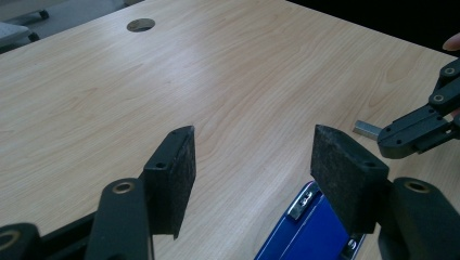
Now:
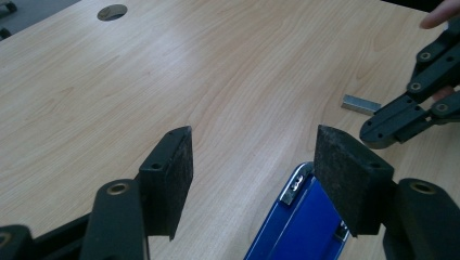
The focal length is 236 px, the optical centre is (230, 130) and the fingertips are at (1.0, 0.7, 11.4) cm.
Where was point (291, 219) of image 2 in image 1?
[298, 233]
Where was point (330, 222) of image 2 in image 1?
[337, 239]
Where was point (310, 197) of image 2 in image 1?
[318, 213]
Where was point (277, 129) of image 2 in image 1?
[288, 146]
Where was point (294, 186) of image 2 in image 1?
[303, 202]
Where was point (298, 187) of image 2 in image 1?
[307, 203]
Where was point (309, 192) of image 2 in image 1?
[318, 208]
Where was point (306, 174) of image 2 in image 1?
[315, 192]
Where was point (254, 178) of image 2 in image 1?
[263, 191]
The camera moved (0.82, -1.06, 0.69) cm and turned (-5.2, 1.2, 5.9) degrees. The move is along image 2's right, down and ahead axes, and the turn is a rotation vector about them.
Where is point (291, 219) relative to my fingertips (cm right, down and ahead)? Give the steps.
Match in image 1: (298, 233)
Lens distortion: small
With the camera's turn undone = (298, 233) rotated by (5.2, -1.2, -5.9) degrees = (299, 201)
Shift in y = 201 − 219 = -18 px
Pixels from centre = 201 − 130 = 71 px
Depth = (focal length × move down − pixels from centre × move ahead) / shift = (236 × (-1.06) − 71 × 0.69) / (-18) = (-250.16 − 48.99) / (-18) = -299.15 / (-18) = 16.6 cm
Right of the camera = (x − centre x) × depth / focal length = (291 − 230) × 16.6 / 236 = 4.3 cm
Down from the camera = (y − centre y) × depth / focal length = (219 − 130) × 16.6 / 236 = 6.3 cm
Offset = (right, down, depth) − fingertips = (4.3, 6.3, 16.6) − (1.0, 0.7, 11.4) = (3.3, 5.6, 5.2) cm
If I closed now, would that point be between the fingertips? no
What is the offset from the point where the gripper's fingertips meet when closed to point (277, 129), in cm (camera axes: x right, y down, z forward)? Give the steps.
Match in image 1: (288, 146)
Lens distortion: small
With the camera's turn undone = (288, 146) rotated by (5.2, -1.2, -5.9) degrees = (283, 119)
Shift in y = 119 − 129 = -10 px
Pixels from centre = 119 − 130 = -11 px
Depth = (focal length × move down − pixels from centre × move ahead) / shift = (236 × (-1.06) − (-11) × 0.69) / (-10) = (-250.16 − (-7.59)) / (-10) = -242.57 / (-10) = 24.3 cm
Right of the camera = (x − centre x) × depth / focal length = (277 − 230) × 24.3 / 236 = 4.8 cm
Down from the camera = (y − centre y) × depth / focal length = (129 − 130) × 24.3 / 236 = -0.1 cm
Offset = (right, down, depth) − fingertips = (4.8, -0.1, 24.3) − (1.0, 0.7, 11.4) = (3.8, -0.8, 12.9) cm
If I closed now, would that point be between the fingertips? no
